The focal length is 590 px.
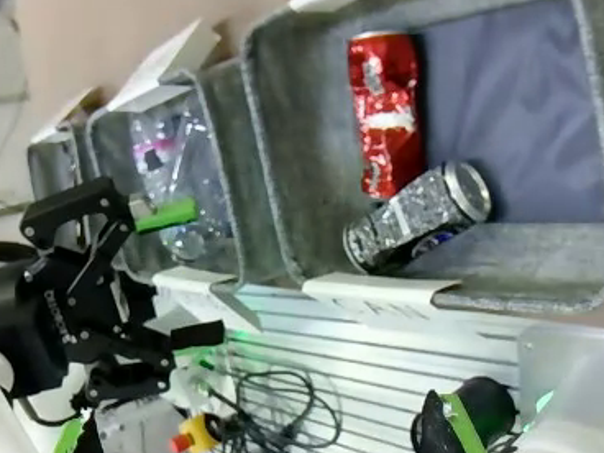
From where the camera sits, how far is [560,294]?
1.157ft

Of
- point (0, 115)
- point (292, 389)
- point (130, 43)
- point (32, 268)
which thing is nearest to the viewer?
point (32, 268)

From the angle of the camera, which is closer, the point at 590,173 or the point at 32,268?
the point at 32,268

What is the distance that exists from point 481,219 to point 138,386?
0.898 ft

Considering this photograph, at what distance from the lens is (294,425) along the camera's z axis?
95.8 centimetres

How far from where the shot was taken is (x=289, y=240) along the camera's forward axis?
502 mm

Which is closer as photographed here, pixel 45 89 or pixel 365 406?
pixel 365 406

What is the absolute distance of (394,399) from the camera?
2.577ft

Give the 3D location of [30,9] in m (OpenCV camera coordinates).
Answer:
(-0.520, -0.440, 1.042)

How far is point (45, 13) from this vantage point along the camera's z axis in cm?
99.4

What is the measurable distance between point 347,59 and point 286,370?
60.1cm

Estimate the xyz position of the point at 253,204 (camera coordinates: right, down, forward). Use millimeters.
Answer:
(-45, -21, 565)

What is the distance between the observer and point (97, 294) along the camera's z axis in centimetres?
35.2

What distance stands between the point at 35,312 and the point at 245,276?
0.858 ft

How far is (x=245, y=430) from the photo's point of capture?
1.030 m

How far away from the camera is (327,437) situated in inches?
35.72

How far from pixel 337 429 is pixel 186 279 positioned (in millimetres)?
391

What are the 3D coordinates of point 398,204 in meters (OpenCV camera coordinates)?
(0.074, -0.018, 0.458)

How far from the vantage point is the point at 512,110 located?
42.1cm

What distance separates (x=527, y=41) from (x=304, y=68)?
0.653ft

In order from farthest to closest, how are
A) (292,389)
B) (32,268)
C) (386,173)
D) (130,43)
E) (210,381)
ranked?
1. (210,381)
2. (292,389)
3. (130,43)
4. (386,173)
5. (32,268)

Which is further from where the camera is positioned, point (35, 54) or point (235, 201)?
point (35, 54)

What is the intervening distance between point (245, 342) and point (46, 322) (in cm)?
69.0
